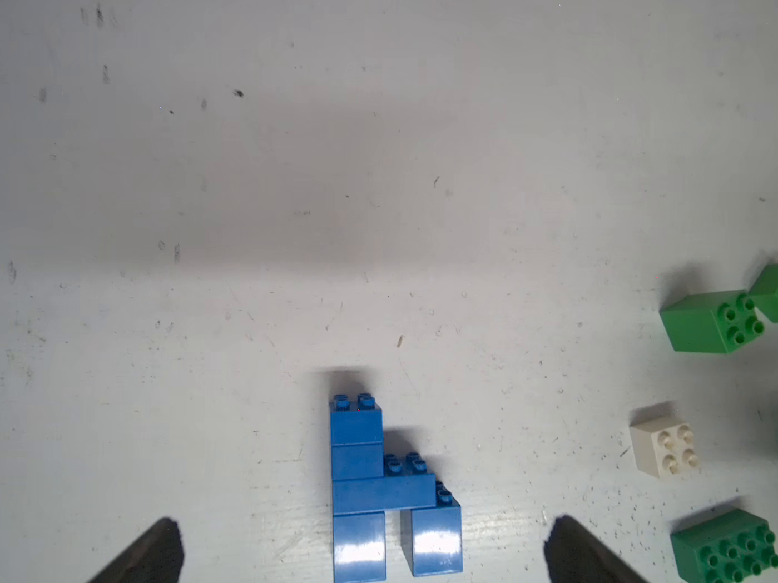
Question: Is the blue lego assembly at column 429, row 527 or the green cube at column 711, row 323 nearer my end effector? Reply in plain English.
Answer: Of the blue lego assembly at column 429, row 527 and the green cube at column 711, row 323, the fingers are closer to the blue lego assembly.

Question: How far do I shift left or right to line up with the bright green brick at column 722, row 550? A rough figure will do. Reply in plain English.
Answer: The left/right displacement of the bright green brick at column 722, row 550 relative to the tool tip is 10 inches right.

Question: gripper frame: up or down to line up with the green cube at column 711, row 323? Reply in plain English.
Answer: In the gripper frame, the vertical direction toward the green cube at column 711, row 323 is down.

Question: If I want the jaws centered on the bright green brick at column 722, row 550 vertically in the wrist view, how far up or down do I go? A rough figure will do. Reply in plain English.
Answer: Measured in the wrist cam image, the bright green brick at column 722, row 550's vertical distance from the end effector's aim line is 7 inches down.

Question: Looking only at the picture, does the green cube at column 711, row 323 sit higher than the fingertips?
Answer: Yes.

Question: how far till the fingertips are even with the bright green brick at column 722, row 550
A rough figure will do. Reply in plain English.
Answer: The forward distance from the fingertips along the tool axis to the bright green brick at column 722, row 550 is 4 inches.

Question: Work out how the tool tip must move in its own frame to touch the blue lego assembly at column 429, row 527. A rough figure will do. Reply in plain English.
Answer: The TCP reaches the blue lego assembly at column 429, row 527 after a tool-frame translation of 2 inches right, 5 inches down and 3 inches forward.

